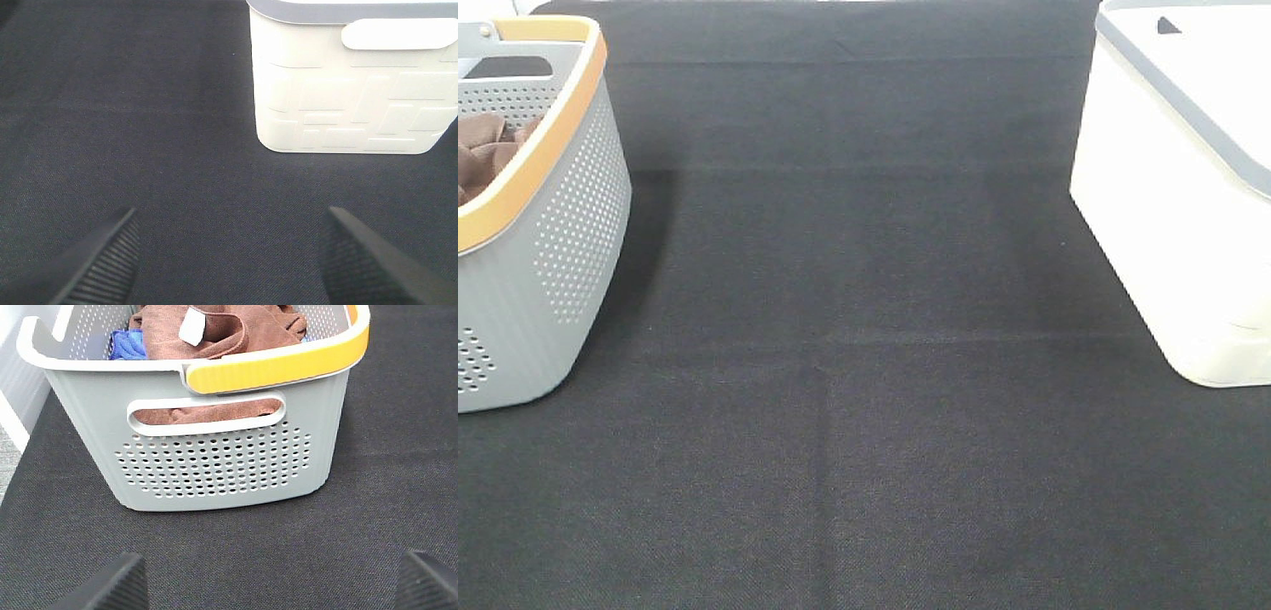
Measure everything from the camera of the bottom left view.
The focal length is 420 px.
<question>How much should the claw move across and up or down to aim at the towel near (230, 329)?</question>
<answer>I'd say 3.8 cm left and 5.5 cm up.</answer>
<question>Align with the small white tag near (192, 326): left or right?</question>
<answer>My answer: left.</answer>
<question>Measured only along the gripper's pointing direction, how far away from the fingertips is the grey perforated basket near (212, 457)?</question>
<answer>24.2 cm.</answer>
<question>Along the gripper's forward direction, how far do the fingertips have left to the towel near (230, 329)?</question>
<answer>37.2 cm in the pointing direction.</answer>
<question>Relative to my fingertips, how far to the side is the grey perforated basket near (212, 457)?</question>
<answer>For the grey perforated basket near (212, 457): 4.6 cm left.</answer>
<question>From the hand camera, give the small white tag near (192, 326)'s vertical offset from the gripper centerline.</question>
<answer>Just 5.8 cm up.</answer>
